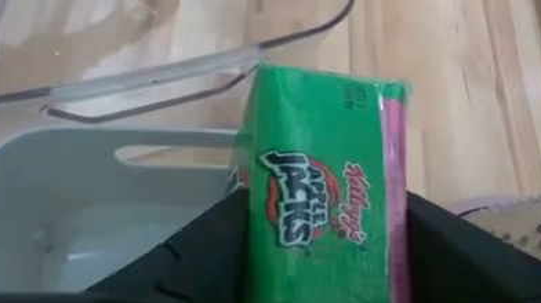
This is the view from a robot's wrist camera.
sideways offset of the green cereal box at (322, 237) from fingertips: Left by 0.4 centimeters.
